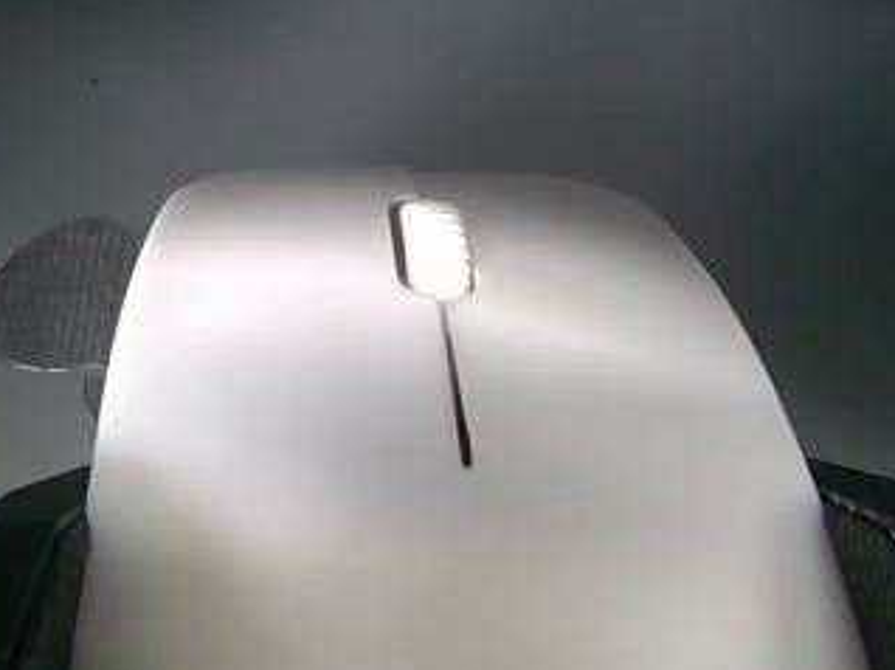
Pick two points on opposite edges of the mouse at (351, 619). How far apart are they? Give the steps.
Physical size ≈ 5.4 cm
Opposite edges: (80, 619), (851, 619)
Size in the image = 851 - 80 = 771 px
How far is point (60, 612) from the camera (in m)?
0.07
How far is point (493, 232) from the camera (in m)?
0.10
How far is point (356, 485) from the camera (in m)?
0.08
